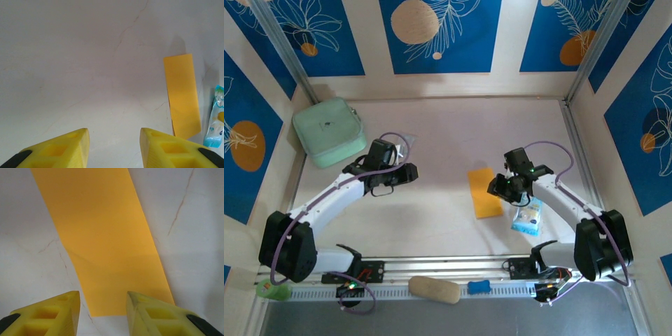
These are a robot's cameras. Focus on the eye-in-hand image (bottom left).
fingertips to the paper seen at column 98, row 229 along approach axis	7.2 centimeters
